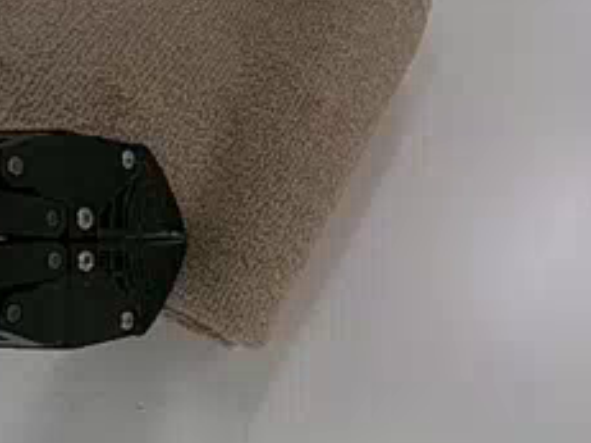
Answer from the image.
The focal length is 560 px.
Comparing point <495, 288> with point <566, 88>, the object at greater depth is point <566, 88>.
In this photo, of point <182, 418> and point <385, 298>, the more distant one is point <385, 298>.
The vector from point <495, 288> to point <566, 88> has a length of 13.7 centimetres.
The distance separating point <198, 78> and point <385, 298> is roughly 12.2 centimetres.
